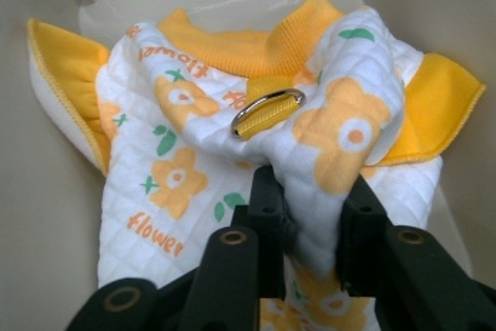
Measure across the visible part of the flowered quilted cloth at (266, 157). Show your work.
Actual size ≈ 15.7 cm
Opposite edges: (97, 99), (427, 212)
Apparent size = √((427 − 97)² + (212 − 99)²) = 349 px
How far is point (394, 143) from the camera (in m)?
0.126
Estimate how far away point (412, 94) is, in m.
0.138
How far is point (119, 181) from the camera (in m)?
0.137
